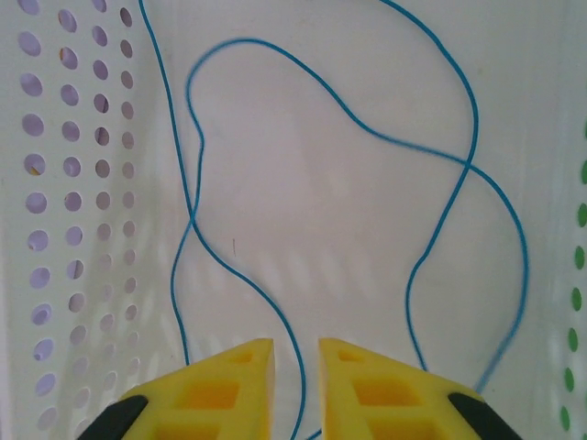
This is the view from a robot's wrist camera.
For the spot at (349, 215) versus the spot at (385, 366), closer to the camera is the spot at (385, 366).
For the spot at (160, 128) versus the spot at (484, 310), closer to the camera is the spot at (484, 310).
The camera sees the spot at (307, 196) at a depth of 172 millimetres.
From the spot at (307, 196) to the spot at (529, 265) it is 97 millimetres.
